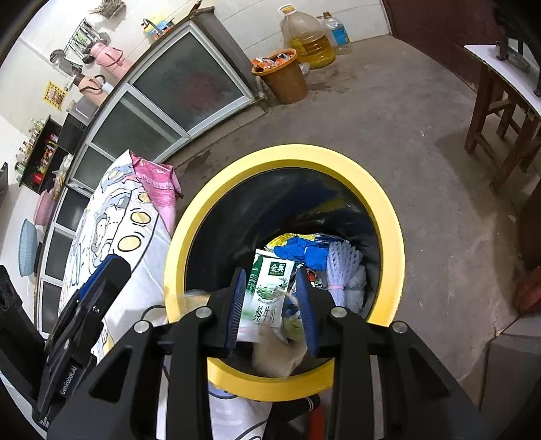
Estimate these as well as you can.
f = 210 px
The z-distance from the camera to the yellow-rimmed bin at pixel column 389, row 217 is 5.8 inches.
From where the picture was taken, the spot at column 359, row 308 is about 11.8 inches away.
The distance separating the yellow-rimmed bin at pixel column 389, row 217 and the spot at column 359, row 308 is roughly 8.6 inches.
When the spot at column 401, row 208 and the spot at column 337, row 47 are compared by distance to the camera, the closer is the spot at column 401, row 208.
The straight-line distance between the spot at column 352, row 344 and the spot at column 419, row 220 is 25.5 inches.
